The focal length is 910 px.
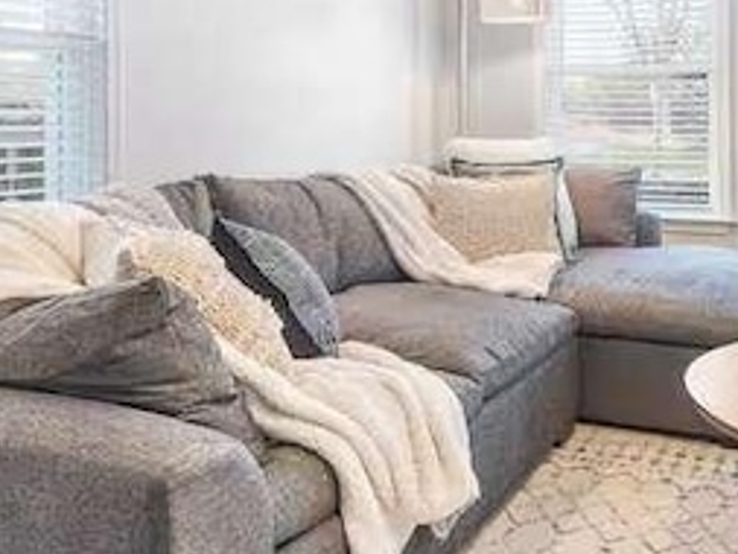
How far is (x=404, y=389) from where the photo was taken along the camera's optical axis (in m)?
1.95

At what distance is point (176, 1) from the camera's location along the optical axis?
3.09 meters

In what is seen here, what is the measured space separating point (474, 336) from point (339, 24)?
2025 millimetres

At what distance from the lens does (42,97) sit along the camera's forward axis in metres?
2.78

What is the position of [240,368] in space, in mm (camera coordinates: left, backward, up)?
(222, -1750, -157)

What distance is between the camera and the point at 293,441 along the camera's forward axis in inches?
68.2

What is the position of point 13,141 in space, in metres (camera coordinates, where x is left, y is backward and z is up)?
(0.98, -2.71, 0.40)

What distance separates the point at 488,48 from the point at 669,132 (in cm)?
104

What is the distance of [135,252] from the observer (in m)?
1.80

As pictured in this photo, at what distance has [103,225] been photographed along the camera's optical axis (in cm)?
203

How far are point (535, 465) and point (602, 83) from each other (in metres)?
2.30

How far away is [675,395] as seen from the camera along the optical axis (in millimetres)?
2850

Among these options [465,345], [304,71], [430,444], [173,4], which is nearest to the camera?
[430,444]

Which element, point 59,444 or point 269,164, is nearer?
point 59,444

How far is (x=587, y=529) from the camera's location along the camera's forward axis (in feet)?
7.64

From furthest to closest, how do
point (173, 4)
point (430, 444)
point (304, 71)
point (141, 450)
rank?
point (304, 71)
point (173, 4)
point (430, 444)
point (141, 450)

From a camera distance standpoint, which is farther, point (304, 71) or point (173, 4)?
point (304, 71)

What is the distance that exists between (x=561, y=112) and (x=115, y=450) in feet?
11.4

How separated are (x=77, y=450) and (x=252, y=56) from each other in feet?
7.59

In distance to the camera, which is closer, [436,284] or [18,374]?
[18,374]

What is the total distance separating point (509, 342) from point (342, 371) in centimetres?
62

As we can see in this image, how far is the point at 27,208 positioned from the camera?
2.08 meters

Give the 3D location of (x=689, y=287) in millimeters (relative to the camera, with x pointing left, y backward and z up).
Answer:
(-1038, -2860, -34)
